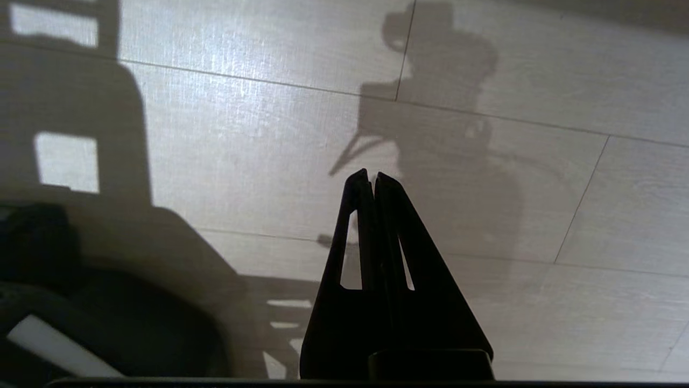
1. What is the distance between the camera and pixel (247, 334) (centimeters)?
52.2 cm from the camera.
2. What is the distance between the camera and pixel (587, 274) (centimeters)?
50.2 cm from the camera.
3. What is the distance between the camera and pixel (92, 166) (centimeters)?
41.3 cm from the camera.
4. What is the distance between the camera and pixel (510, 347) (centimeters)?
54.9 cm from the camera.
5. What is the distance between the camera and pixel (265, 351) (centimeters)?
53.7 cm from the camera.
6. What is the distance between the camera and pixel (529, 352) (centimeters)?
55.6 cm from the camera.
